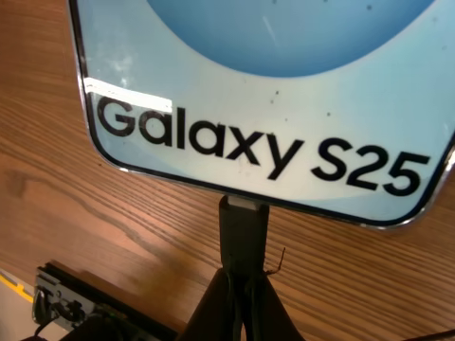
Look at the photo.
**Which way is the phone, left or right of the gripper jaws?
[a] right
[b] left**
[a] right

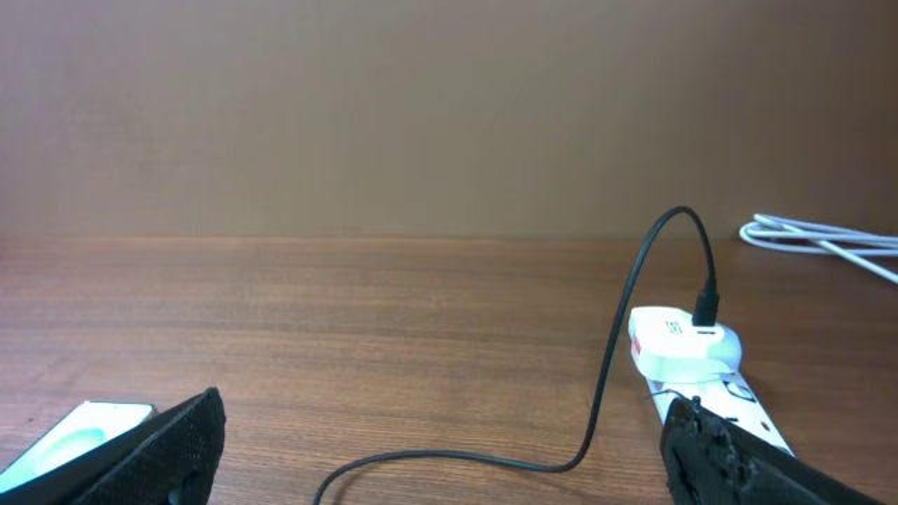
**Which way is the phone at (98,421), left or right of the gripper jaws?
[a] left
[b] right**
[a] left

